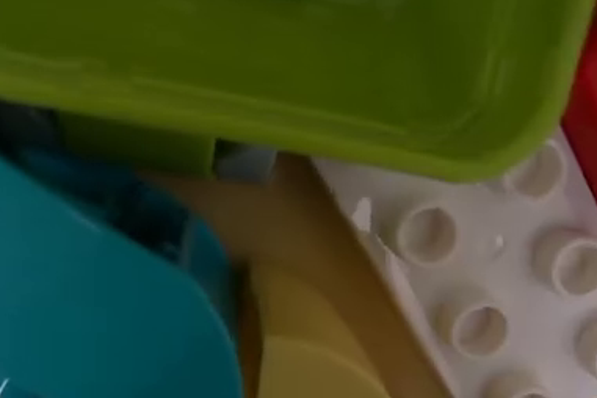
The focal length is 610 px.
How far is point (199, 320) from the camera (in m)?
0.06
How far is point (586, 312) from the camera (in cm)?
9.1
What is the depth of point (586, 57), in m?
0.07
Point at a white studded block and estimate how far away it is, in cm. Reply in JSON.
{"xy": [500, 285], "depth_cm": 8.8}
